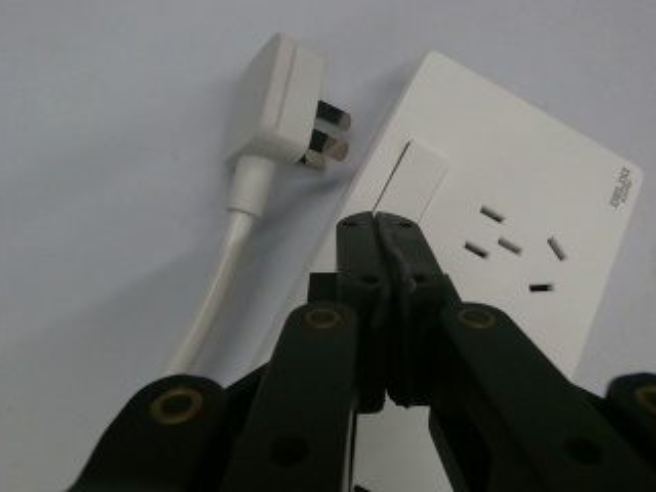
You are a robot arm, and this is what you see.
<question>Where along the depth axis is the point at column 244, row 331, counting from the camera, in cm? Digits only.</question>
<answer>14.8</answer>
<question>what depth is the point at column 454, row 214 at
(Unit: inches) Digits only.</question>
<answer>5.3</answer>
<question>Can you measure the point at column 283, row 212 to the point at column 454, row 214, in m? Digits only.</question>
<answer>0.058</answer>
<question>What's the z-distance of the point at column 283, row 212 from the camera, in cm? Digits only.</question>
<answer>15.6</answer>
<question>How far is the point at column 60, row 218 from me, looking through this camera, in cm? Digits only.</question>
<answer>14.8</answer>
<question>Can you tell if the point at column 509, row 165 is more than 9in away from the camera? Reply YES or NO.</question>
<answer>NO.</answer>
